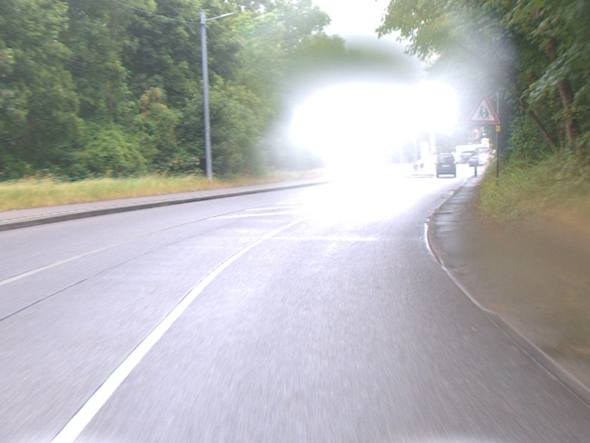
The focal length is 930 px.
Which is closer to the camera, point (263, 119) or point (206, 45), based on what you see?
point (206, 45)

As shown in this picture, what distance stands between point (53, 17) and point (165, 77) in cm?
1153

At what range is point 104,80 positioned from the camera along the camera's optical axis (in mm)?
54307

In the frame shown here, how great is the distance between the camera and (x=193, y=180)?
46140mm

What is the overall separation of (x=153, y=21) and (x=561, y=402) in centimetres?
4555

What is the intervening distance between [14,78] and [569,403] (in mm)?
37004

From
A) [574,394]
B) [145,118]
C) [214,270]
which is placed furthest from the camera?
[145,118]

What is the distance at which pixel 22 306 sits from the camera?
32.9 feet

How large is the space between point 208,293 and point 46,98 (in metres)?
30.0

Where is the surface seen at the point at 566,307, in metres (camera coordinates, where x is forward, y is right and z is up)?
(9.79, 2.79, -0.83)

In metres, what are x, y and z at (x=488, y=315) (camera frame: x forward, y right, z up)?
(10.06, 2.05, -0.95)

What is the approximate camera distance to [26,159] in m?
40.7

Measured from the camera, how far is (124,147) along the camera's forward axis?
4380 cm

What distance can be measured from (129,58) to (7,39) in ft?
44.8

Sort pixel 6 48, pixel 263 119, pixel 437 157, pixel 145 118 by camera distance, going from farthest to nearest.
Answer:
pixel 437 157 > pixel 263 119 > pixel 145 118 > pixel 6 48

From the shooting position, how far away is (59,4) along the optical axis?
39608 mm

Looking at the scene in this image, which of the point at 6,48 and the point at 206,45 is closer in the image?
the point at 6,48

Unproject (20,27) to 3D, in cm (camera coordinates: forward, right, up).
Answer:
(3718, -1115, 750)

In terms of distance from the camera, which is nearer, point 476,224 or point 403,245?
point 403,245

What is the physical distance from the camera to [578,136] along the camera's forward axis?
17.1 m

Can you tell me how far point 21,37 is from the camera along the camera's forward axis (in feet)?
122

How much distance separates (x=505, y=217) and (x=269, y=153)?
156 feet

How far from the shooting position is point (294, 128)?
69.1 meters
